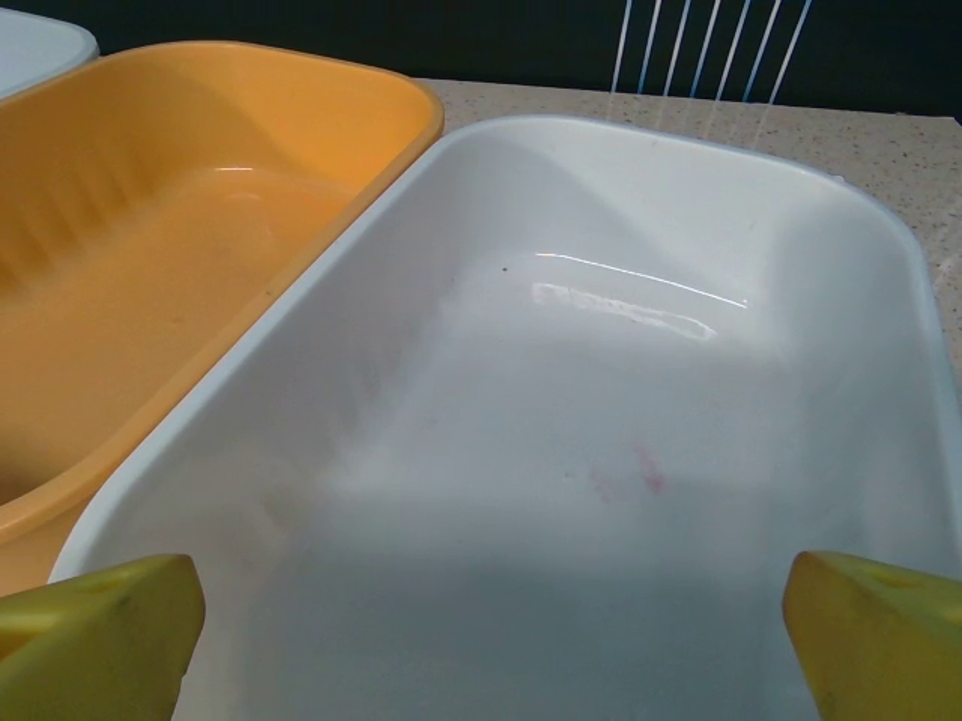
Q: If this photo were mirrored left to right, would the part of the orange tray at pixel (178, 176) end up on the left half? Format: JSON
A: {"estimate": "no"}
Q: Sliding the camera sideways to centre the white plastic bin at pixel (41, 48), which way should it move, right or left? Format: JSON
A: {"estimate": "left"}
